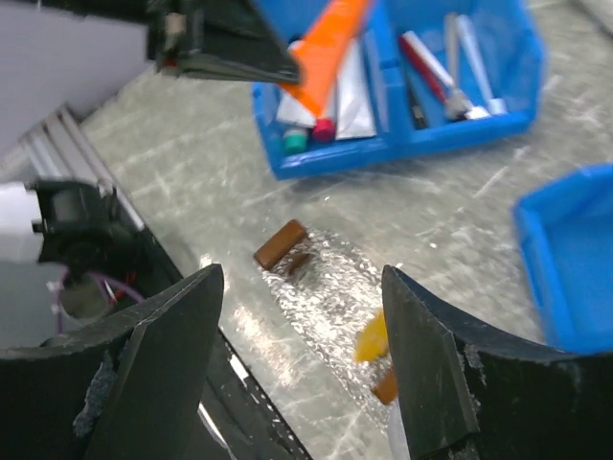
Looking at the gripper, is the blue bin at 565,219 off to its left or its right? right
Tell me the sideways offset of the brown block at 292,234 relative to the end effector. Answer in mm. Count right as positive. -17
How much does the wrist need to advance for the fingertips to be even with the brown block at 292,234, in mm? 162
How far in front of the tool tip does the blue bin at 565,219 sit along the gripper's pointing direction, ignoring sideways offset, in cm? 19.7
